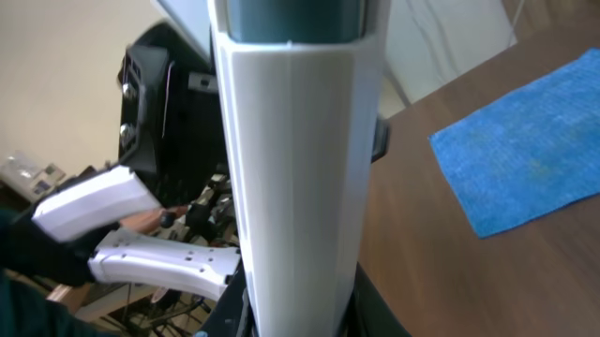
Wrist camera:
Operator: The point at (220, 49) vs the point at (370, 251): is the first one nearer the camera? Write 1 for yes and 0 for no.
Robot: 1
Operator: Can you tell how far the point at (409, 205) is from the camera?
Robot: 55.2 cm.
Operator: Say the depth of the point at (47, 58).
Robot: 140.6 cm.
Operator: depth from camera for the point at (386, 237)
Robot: 52.9 cm.
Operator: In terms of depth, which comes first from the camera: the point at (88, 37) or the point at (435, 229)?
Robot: The point at (435, 229).
